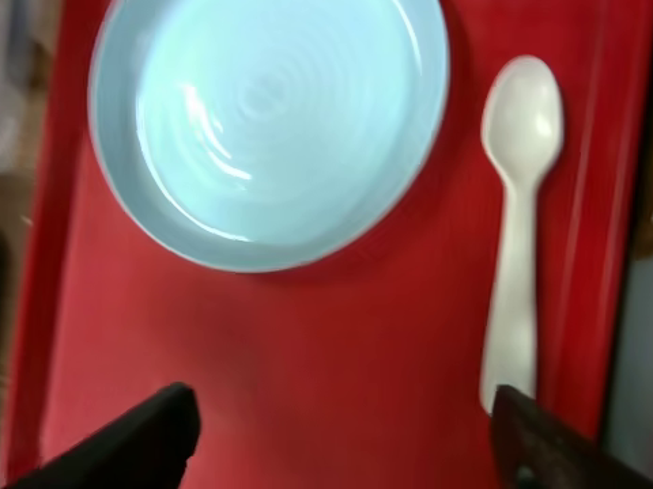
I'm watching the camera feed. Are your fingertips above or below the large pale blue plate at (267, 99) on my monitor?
below

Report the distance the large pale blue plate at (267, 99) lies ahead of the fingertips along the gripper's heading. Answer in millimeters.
173

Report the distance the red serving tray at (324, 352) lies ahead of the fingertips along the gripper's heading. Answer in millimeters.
108

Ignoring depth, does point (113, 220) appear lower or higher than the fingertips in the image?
higher

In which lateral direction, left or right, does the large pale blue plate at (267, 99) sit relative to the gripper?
left

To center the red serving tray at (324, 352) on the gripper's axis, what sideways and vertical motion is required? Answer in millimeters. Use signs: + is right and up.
[-9, -72]

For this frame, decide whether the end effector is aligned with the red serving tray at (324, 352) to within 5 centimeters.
nope

